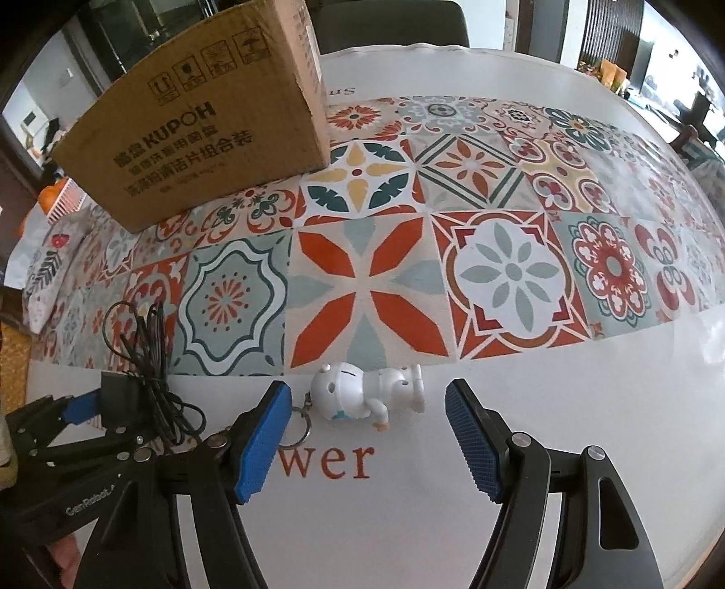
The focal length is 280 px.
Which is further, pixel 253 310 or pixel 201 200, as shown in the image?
pixel 201 200

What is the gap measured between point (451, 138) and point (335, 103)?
14.8 centimetres

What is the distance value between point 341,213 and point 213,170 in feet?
0.38

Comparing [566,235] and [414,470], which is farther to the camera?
[566,235]

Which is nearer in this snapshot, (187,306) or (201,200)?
(187,306)

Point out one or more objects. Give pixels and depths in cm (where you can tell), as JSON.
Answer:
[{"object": "ring", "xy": [298, 426]}, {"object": "white toy figure keychain", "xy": [367, 394], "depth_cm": 11.4}, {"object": "patterned tile tablecloth", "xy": [498, 253], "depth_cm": 15.5}]

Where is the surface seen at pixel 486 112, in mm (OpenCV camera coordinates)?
(128, -213, 220)

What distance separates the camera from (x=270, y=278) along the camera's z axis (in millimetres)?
169

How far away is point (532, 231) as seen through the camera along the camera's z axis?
0.520 ft

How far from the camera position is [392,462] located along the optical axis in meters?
0.12

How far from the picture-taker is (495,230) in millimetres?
162

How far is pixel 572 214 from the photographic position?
160mm

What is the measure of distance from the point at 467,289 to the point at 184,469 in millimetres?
154

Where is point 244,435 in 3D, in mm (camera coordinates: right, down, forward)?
(-38, 39, 75)

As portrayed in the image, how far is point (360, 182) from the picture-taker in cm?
19.1

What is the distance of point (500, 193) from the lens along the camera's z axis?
0.569ft

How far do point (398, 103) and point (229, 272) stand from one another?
9.57 inches

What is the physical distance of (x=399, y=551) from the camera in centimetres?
10.2
